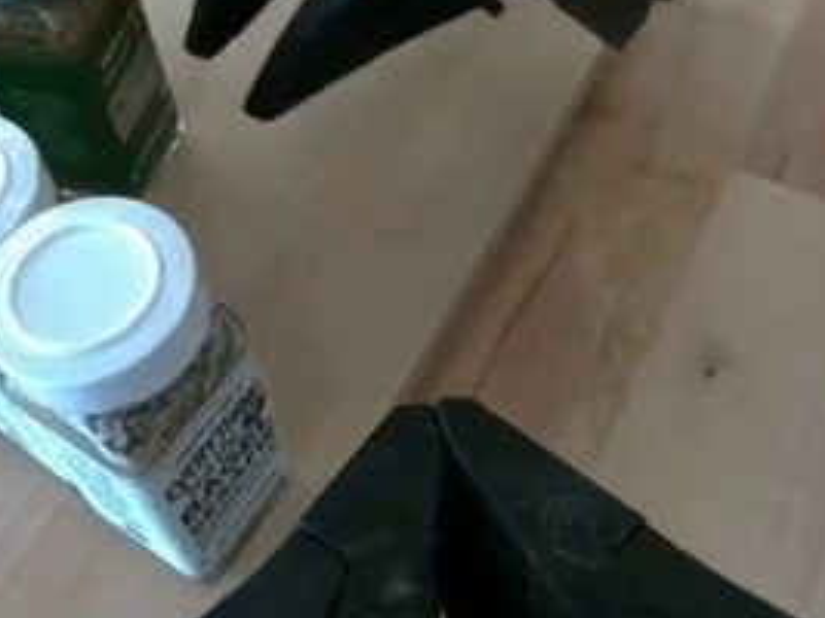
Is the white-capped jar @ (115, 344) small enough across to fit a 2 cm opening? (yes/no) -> no
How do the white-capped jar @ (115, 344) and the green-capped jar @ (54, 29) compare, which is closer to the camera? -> white-capped jar
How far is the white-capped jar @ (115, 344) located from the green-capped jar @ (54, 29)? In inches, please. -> 5.2
